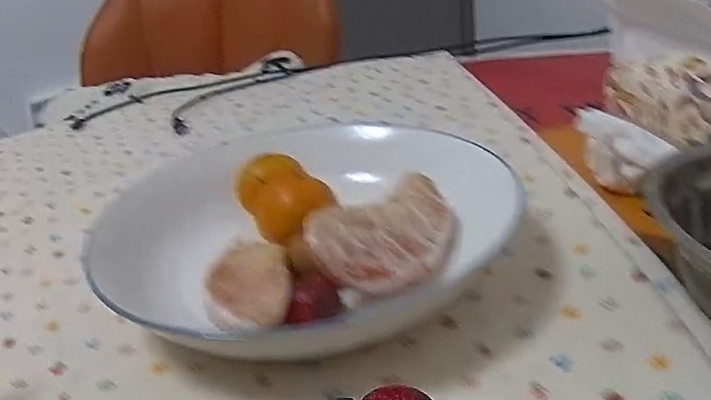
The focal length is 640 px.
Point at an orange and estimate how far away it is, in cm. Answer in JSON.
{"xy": [265, 170], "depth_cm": 34.1}
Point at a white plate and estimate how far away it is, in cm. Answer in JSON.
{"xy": [152, 247], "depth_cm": 31.3}
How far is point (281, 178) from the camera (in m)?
0.32
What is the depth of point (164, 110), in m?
0.60
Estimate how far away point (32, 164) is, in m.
0.51
